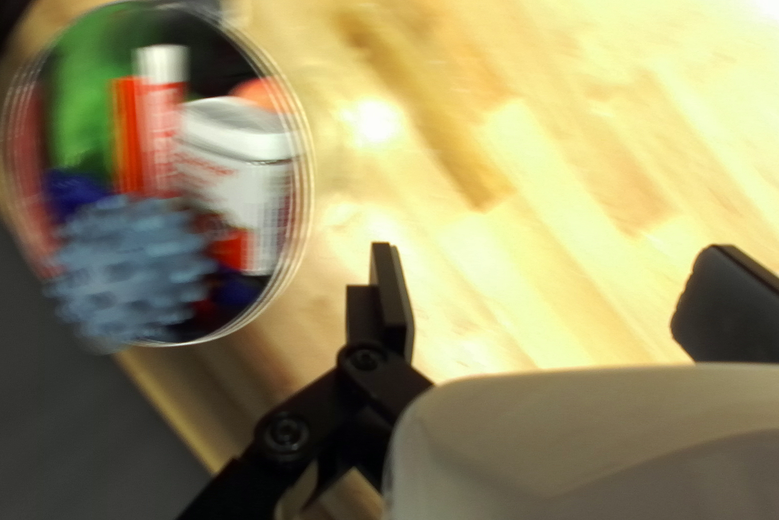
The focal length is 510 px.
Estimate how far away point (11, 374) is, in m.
0.457
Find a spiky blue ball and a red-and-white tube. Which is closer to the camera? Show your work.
Spiky blue ball: pixel (128, 269), depth ≈ 23.9 cm
Red-and-white tube: pixel (159, 121), depth ≈ 27.9 cm
Depths: 23.9 < 27.9
Closer to the camera: spiky blue ball
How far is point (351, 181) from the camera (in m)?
0.408
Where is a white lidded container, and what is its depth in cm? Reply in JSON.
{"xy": [242, 154], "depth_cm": 25.6}
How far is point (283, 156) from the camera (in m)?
0.247
